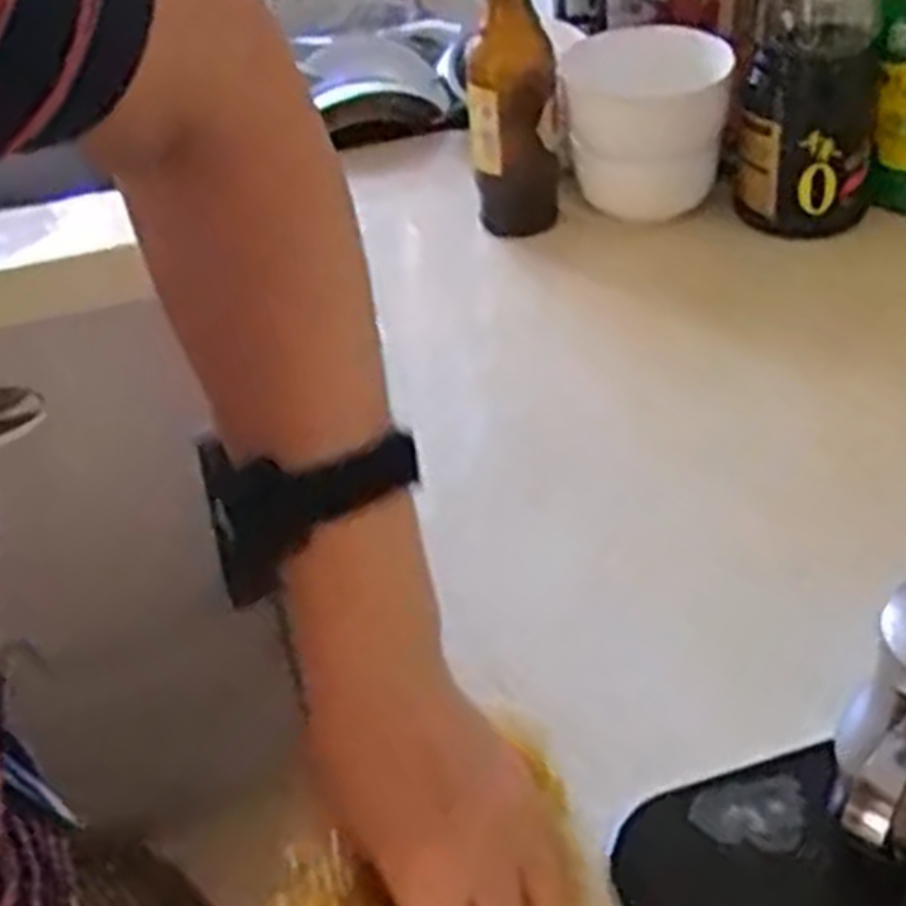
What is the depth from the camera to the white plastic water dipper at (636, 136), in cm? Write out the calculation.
Opposite edges: (646, 24), (646, 222)
Actual span across the view ≈ 16.5 cm
Apparent span = 222 − 24 = 198 px
Focal length ≈ 1200 px
Distance = focal length × actual span ÷ apparent span = 1200 × 16.5 ÷ 198 = 100.0 cm
